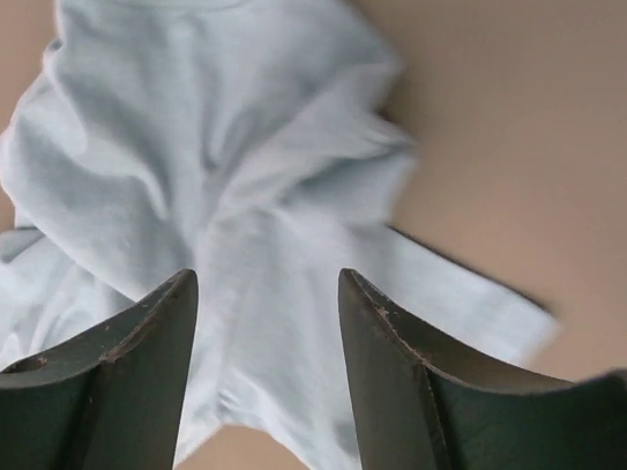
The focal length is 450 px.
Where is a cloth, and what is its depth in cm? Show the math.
Location: (255, 201)
Edges: (10, 122), (555, 323)
Size in the image = √((555 - 10)² + (323 - 122)²) = 581 px
Physical size ≈ 30.3 cm
Distance from the camera = focal length · physical size / size in the image = 450 · 30.3 / 581 = 23.5 cm
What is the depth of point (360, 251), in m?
0.235
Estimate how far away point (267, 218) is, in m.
0.253
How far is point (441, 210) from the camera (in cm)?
21.4
